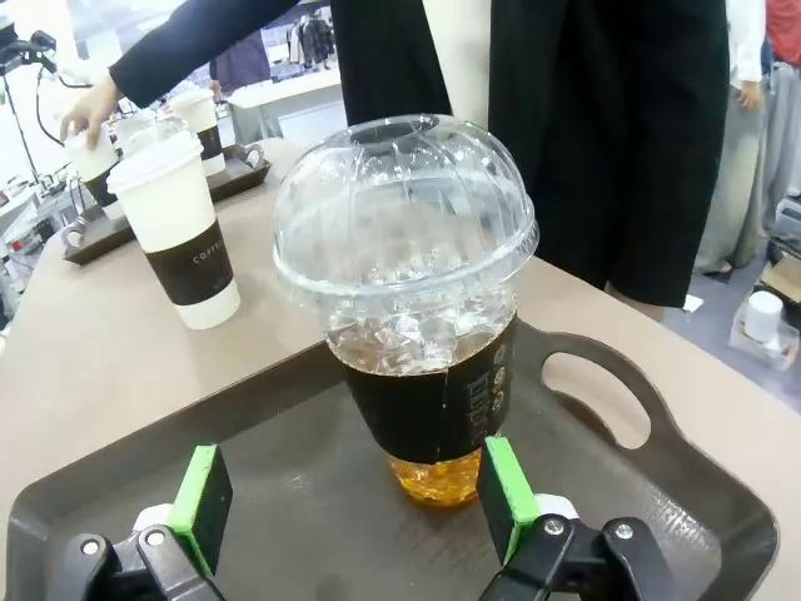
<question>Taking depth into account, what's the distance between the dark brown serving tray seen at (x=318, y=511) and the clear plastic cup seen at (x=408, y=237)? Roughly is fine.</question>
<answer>Straight line: 17 cm.</answer>
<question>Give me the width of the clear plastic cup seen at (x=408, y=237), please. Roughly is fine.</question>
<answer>About 8 cm.</answer>
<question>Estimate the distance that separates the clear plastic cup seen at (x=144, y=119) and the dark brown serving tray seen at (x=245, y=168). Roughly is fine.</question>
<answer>They're about 22 cm apart.</answer>
